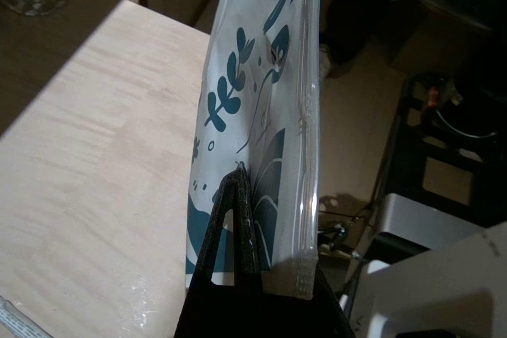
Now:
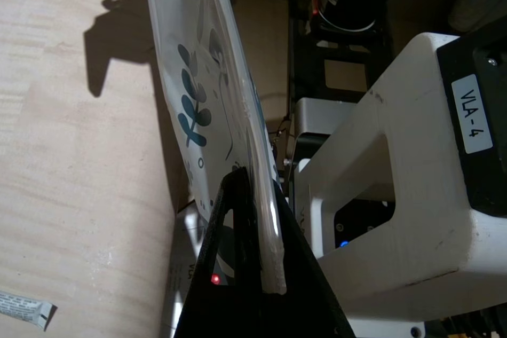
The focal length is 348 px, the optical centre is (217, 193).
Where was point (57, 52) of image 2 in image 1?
[159, 97]
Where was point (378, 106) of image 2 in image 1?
[489, 257]
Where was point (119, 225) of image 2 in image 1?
[163, 289]
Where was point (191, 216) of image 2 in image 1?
hidden
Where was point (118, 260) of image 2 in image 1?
[150, 326]
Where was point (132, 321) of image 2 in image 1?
out of view
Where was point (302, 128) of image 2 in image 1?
[384, 226]
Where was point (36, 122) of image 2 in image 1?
[119, 160]
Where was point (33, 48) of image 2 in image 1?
[139, 88]
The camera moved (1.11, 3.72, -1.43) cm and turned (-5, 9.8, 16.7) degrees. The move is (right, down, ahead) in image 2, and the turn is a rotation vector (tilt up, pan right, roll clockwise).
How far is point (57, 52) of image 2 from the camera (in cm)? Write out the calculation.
Same point in image 1: (159, 97)
Lens distortion: small
With the camera's turn undone = (159, 97) rotated by (5, -9.8, -16.7) degrees = (61, 90)
Parallax in y = 90 − 52 = 38 px
Pixels from centre = 90 − 193 = -103 px
Depth = (focal length × move down − pixels from centre × move ahead) / parallax = (348 × 3.72 − (-103) × (-1.43)) / 38 = (1294.56 − 147.29) / 38 = 1147.27 / 38 = 30.2 cm
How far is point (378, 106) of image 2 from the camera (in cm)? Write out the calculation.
Same point in image 1: (489, 257)
Lens distortion: small
With the camera's turn undone = (489, 257) rotated by (5, -9.8, -16.7) degrees = (406, 158)
Parallax in y = 158 − 106 = 52 px
Pixels from centre = 158 − 193 = -35 px
Depth = (focal length × move down − pixels from centre × move ahead) / parallax = (348 × 3.72 − (-35) × (-1.43)) / 52 = (1294.56 − 50.05) / 52 = 1244.51 / 52 = 23.9 cm
